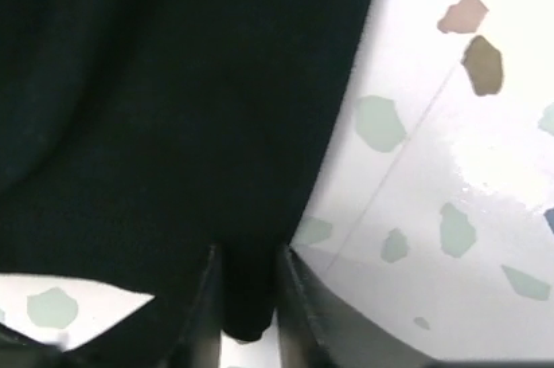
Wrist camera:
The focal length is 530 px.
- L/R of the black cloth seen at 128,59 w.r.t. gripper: left
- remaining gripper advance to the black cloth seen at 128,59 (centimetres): 3.2
